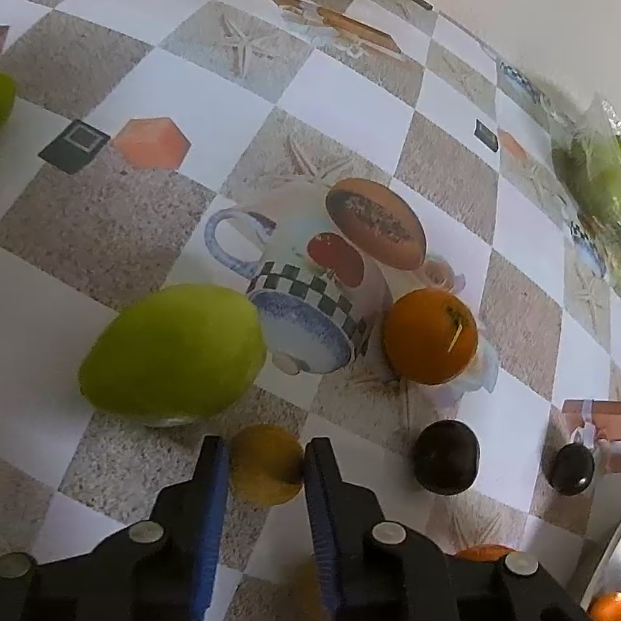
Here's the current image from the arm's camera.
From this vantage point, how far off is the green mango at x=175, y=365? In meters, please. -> About 0.111 meters.
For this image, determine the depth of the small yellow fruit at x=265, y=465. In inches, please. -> 5.1 inches.
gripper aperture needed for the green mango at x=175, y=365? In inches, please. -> roughly 2.0 inches
